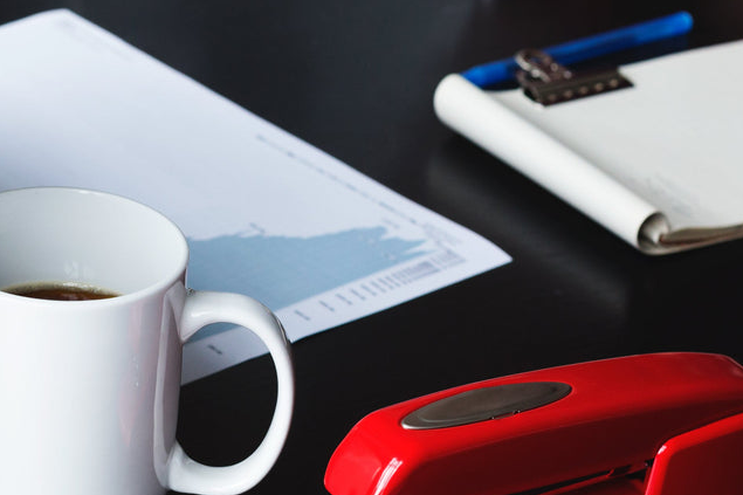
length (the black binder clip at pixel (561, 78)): 4.9 cm
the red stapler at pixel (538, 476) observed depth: 79.1 cm
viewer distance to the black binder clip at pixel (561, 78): 107.7 cm
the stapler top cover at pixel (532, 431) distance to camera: 77.8 cm
